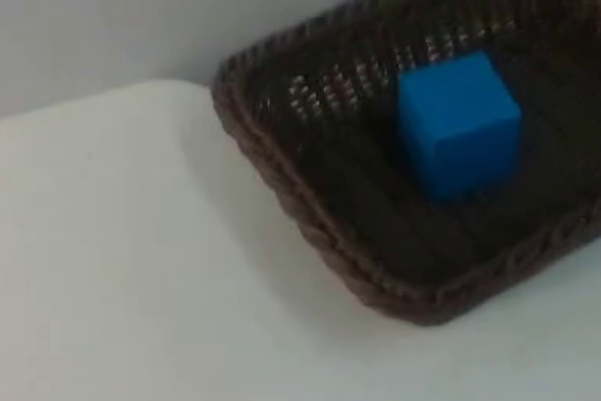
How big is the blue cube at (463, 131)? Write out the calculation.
Actual size ≈ 6.9 cm
Endpoints: (441, 63), (482, 187)
Size in pixels = √((482 − 441)² + (187 − 63)²) = 131 px
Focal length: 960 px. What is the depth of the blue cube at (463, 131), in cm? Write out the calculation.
Depth = focal length × actual size / size in pixels = 960 × 6.9 / 131 = 50.6 cm
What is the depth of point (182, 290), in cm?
50.4
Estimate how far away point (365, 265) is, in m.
0.430
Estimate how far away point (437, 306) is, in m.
0.427
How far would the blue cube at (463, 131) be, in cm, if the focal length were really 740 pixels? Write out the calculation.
Depth = focal length × actual size / size in pixels = 740 × 6.9 / 131 = 39.0 cm
